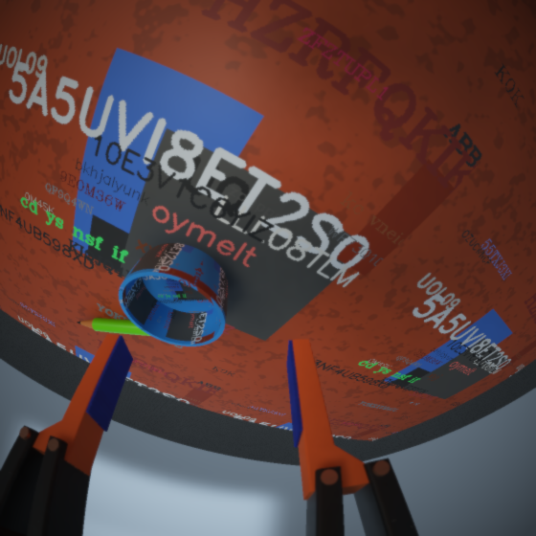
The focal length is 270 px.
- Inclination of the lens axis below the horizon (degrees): 49
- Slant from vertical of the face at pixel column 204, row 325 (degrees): 5
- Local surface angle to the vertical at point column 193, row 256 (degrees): 8
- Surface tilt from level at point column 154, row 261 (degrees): 86
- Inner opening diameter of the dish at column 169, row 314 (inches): 2.2
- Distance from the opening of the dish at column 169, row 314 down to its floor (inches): 0.9
